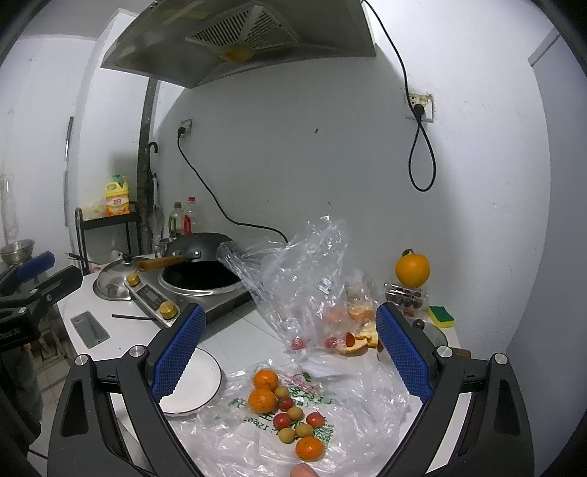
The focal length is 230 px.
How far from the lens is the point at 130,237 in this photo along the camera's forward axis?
1.14 metres

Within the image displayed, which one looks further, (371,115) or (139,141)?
(139,141)

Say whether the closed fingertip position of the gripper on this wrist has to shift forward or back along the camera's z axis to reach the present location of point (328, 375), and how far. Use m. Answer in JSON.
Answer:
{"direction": "forward", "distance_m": 0.209}

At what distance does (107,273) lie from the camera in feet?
2.00

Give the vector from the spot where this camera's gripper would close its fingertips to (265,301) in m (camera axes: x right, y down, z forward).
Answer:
(-0.063, 0.117, 0.422)

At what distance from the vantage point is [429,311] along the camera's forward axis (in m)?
0.58

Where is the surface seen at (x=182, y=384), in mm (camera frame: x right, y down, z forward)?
(-199, 266, 318)

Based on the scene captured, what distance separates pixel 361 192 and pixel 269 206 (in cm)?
33.1

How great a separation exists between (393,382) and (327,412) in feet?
0.41

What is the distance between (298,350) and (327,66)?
0.87 meters

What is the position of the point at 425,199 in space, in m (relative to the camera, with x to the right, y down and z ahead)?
(0.400, -0.120, 0.576)

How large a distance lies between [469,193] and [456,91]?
0.33 metres

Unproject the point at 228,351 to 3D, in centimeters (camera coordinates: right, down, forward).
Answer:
(-13.7, 24.6, 44.3)

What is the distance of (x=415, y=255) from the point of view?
1.720ft

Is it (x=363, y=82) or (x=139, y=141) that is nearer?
(x=363, y=82)

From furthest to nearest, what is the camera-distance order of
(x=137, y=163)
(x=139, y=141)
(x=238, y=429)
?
(x=137, y=163), (x=139, y=141), (x=238, y=429)

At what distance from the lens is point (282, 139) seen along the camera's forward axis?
741mm

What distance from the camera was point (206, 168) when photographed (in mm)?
914

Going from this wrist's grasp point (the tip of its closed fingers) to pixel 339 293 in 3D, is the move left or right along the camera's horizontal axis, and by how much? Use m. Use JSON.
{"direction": "right", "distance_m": 0.107}

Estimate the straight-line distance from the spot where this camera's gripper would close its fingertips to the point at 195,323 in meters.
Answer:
0.06

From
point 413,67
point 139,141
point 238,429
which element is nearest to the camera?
point 238,429

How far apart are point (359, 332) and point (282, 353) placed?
0.638ft

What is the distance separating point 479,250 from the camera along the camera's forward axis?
1.681 ft

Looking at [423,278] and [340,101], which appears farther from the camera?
[340,101]

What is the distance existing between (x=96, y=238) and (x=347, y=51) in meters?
1.55

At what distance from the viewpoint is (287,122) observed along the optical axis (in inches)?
28.34

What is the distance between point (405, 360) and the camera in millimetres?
76
